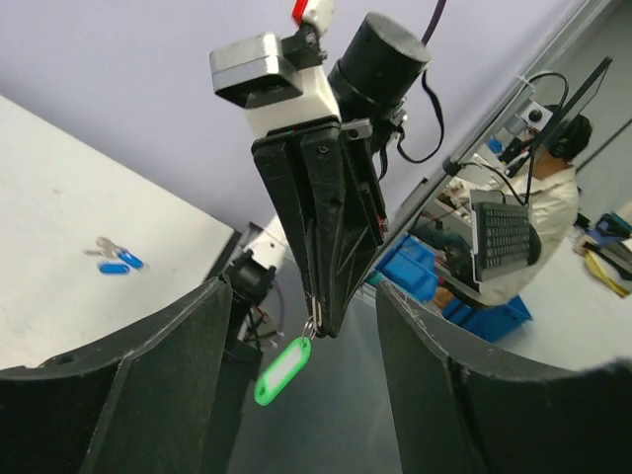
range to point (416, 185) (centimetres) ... 87
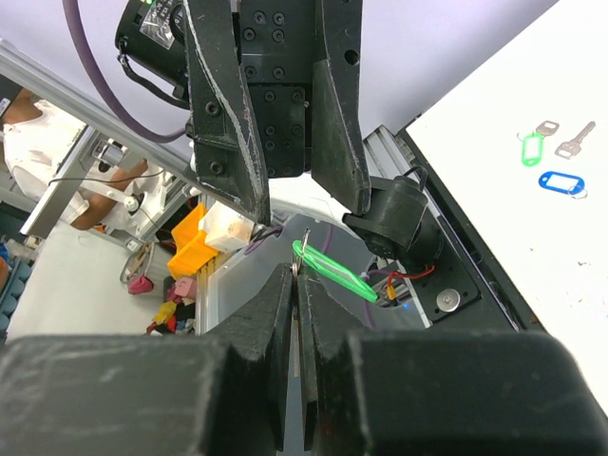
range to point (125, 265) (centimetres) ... 262
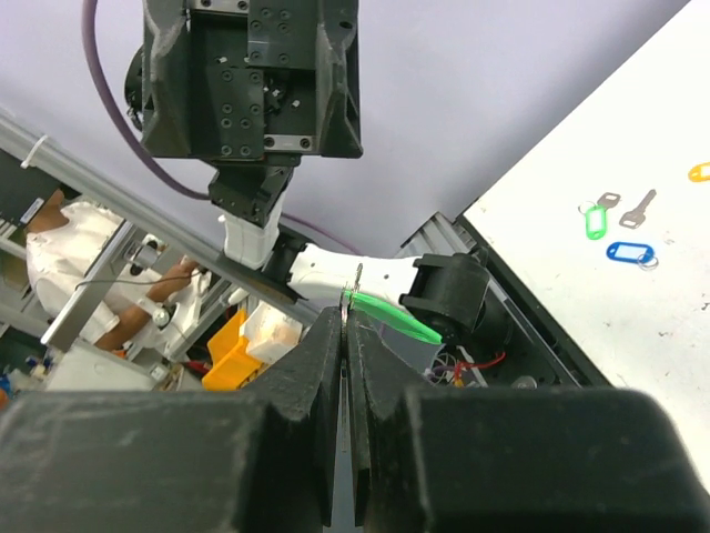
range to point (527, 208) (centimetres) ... 62
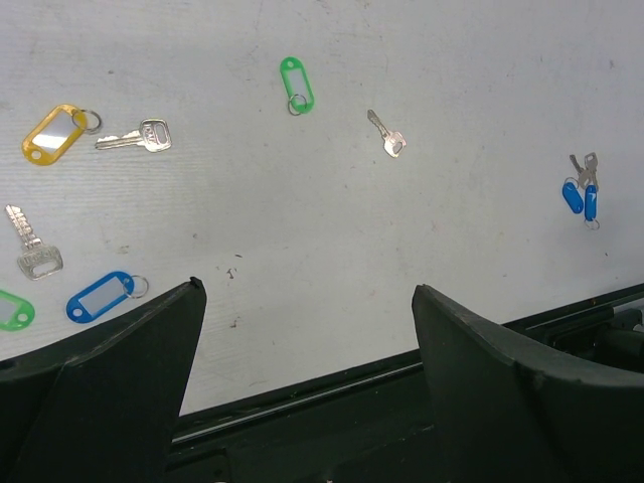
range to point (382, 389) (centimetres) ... 39
